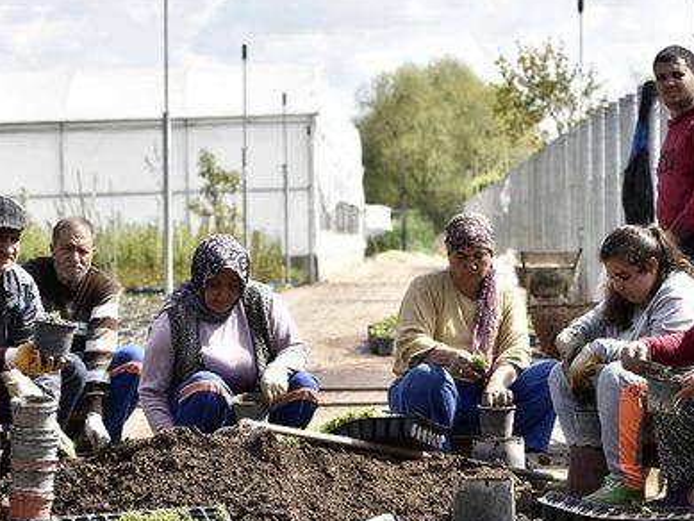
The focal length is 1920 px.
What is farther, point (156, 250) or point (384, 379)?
point (156, 250)

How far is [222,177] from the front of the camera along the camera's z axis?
38.0m

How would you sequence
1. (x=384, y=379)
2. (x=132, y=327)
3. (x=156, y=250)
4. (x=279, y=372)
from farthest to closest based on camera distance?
1. (x=156, y=250)
2. (x=132, y=327)
3. (x=384, y=379)
4. (x=279, y=372)

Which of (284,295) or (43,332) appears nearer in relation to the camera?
(43,332)

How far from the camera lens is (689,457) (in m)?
8.29

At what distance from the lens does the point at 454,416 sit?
9388 mm

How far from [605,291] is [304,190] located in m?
30.8

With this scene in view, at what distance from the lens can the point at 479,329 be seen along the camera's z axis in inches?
370

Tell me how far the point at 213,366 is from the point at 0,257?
115 cm

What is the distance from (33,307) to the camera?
9092mm

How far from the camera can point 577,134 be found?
25.3m

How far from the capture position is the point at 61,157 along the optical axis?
3997 cm

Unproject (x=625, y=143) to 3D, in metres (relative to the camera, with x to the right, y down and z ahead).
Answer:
(2.71, -1.14, 18.76)

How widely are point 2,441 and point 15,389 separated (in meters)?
0.88

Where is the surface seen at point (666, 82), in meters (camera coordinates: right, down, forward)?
(1.62, -0.90, 9.82)

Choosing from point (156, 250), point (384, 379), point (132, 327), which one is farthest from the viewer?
point (156, 250)

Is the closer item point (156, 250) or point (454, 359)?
point (454, 359)

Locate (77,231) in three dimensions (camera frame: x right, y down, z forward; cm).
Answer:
(-139, -15, 995)

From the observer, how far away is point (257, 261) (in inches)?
1515

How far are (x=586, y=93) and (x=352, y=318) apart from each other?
1372 centimetres

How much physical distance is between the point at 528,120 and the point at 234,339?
102ft

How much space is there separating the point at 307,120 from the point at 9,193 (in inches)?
250

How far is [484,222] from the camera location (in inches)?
365
